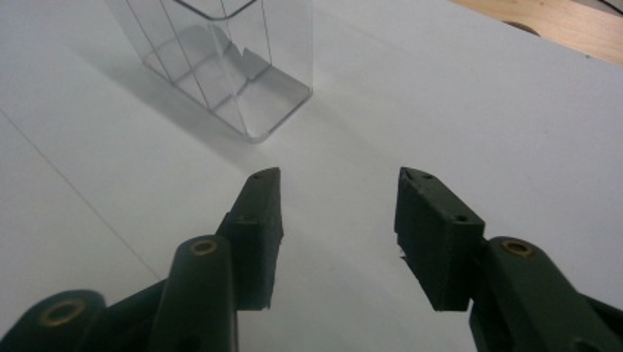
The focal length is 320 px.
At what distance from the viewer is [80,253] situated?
0.560 feet

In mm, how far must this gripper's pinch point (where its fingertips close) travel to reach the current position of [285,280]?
71

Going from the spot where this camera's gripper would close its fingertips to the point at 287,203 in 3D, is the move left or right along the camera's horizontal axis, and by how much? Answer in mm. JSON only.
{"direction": "left", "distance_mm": 22}

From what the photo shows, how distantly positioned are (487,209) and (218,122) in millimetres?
172

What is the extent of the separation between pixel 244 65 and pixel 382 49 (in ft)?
0.422

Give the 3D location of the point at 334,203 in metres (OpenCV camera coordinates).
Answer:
(0.013, 0.016, 0.181)

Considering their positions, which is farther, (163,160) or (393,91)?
(393,91)

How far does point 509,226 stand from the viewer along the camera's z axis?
0.562 ft

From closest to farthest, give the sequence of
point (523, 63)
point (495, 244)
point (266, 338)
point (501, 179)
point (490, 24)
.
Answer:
point (495, 244)
point (266, 338)
point (501, 179)
point (523, 63)
point (490, 24)

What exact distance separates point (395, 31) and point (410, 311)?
0.205 m

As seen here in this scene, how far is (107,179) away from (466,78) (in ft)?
0.806

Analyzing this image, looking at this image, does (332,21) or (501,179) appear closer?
(501,179)

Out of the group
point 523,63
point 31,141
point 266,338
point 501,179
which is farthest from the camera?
point 523,63

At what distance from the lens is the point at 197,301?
55 mm

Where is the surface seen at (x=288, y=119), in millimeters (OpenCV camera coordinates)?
(-15, -37, 211)

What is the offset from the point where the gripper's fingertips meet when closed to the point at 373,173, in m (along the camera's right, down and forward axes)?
(0.028, -0.008, 0.077)

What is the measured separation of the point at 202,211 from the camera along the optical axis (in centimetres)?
18.1

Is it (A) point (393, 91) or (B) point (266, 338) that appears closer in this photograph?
(B) point (266, 338)

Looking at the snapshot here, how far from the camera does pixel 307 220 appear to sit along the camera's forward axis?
0.176 metres

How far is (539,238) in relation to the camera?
0.552 feet

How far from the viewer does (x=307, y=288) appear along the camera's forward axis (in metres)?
0.159

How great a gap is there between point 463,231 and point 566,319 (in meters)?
0.024

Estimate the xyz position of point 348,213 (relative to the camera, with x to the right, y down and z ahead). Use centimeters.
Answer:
(2.1, 2.1, 17.8)

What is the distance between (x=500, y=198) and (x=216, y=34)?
0.559 ft

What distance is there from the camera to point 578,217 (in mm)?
173

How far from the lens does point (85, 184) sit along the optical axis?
0.191 m

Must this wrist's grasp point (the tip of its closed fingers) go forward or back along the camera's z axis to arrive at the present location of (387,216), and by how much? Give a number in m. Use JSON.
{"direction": "forward", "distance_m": 0.064}
